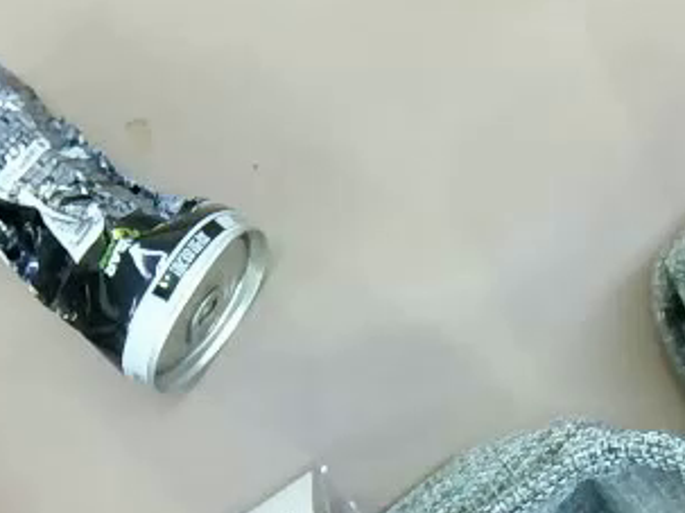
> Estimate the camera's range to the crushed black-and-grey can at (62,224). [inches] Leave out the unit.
8.6
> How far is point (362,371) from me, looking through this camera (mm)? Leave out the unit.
249
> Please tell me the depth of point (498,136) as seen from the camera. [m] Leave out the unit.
0.262
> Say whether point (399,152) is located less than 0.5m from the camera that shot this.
Yes
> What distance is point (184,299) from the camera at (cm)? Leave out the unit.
20.4
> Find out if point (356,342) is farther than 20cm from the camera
Yes
